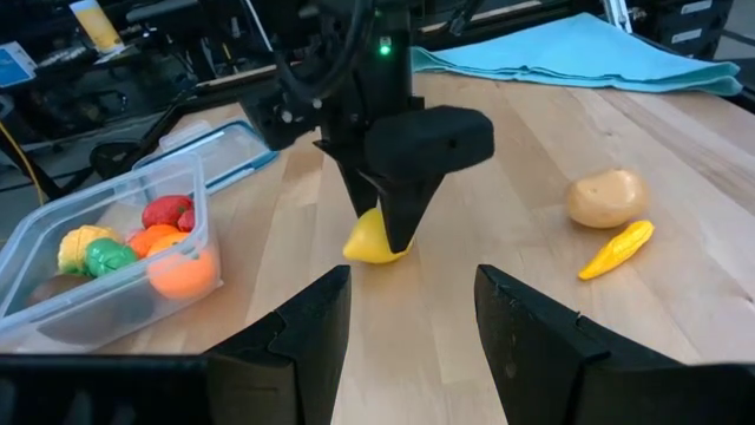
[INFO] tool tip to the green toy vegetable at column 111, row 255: 12 in
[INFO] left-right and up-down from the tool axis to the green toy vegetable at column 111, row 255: 9 in left; 3 in down
